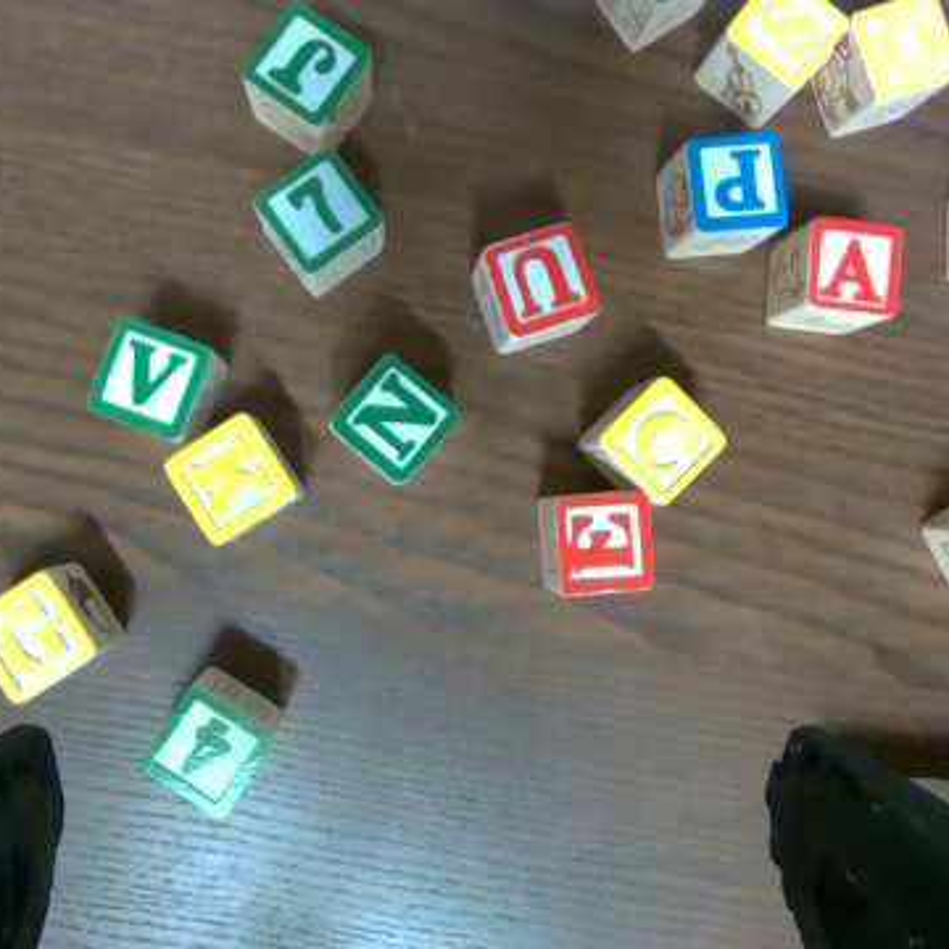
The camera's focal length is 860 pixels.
- In the photo, does the green block at pixel <394, 420> lie right or left of the pale yellow-faced cube at pixel <230, 475>?
- right
- If the gripper moves 25 centimeters straight forward, do its fingertips undershoot the position level with the pale yellow-faced cube at pixel <230, 475>?
- no
